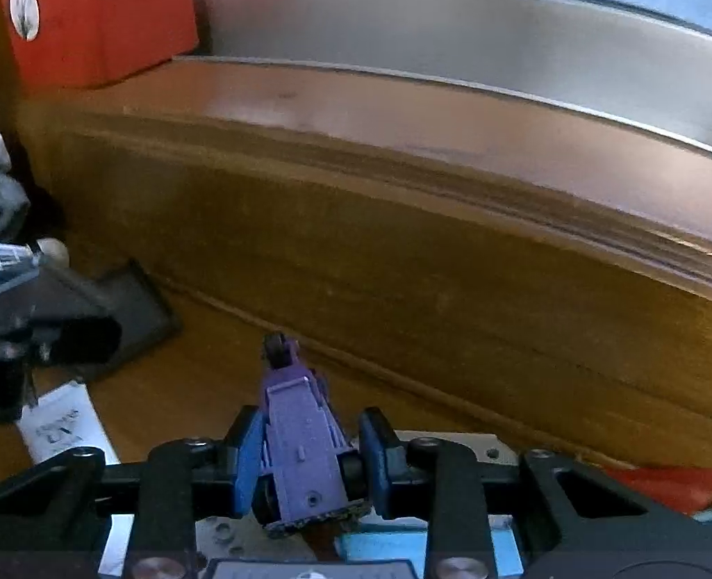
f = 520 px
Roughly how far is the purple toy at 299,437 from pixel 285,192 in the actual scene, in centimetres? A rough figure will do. About 10 centimetres.
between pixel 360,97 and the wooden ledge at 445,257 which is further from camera Pixel 360,97.
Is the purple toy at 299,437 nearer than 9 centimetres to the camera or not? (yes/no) No.
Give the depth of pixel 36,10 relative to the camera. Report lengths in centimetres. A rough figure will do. About 26 centimetres.
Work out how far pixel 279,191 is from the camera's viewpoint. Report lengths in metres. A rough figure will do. About 0.19 metres.
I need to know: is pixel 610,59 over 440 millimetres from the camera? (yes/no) No.
